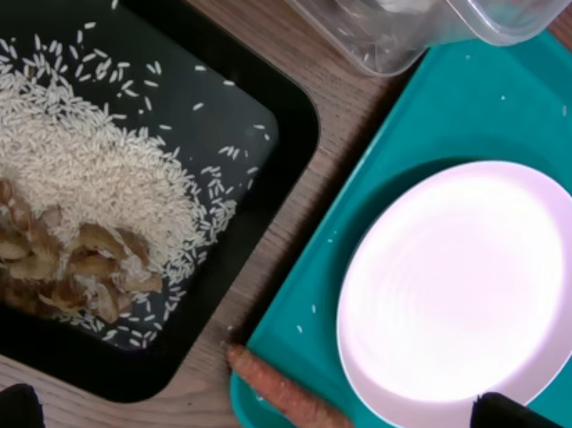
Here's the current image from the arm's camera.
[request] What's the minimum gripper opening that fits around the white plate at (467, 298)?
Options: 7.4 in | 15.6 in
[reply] 7.4 in
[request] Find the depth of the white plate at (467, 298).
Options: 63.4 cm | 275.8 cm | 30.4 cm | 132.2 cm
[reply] 30.4 cm
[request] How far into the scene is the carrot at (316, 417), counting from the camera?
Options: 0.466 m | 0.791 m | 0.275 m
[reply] 0.275 m
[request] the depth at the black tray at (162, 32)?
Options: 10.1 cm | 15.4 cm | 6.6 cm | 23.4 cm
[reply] 23.4 cm
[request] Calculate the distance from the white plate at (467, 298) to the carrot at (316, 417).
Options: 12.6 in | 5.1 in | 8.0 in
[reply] 5.1 in
